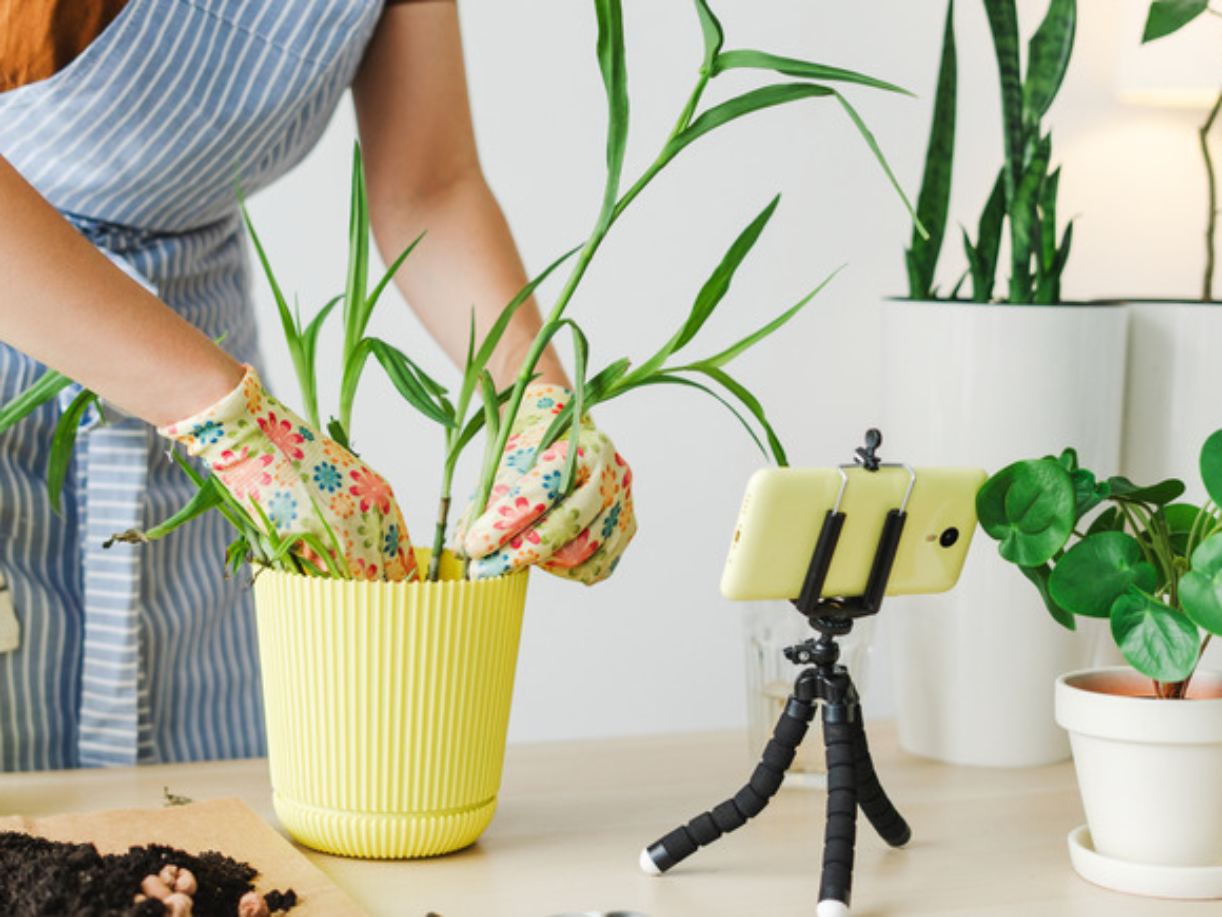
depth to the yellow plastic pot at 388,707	1.33 m.
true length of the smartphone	0.13 m.
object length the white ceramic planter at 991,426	0.32 m.
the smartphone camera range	1.31 m.
